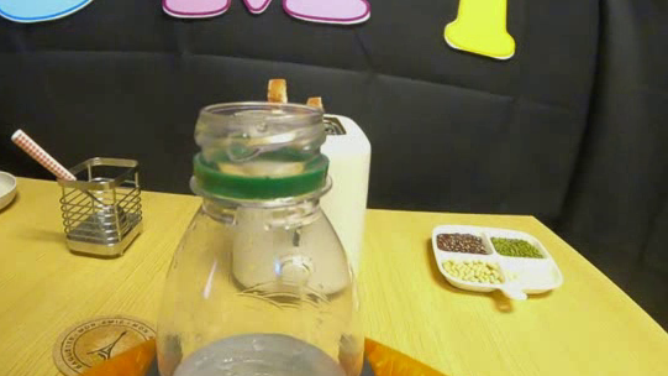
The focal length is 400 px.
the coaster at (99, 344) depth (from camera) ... 9 in
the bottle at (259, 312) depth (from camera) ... 3 in
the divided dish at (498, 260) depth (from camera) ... 17 in
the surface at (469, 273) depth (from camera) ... 16 in
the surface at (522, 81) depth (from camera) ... 27 in
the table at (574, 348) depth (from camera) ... 11 in
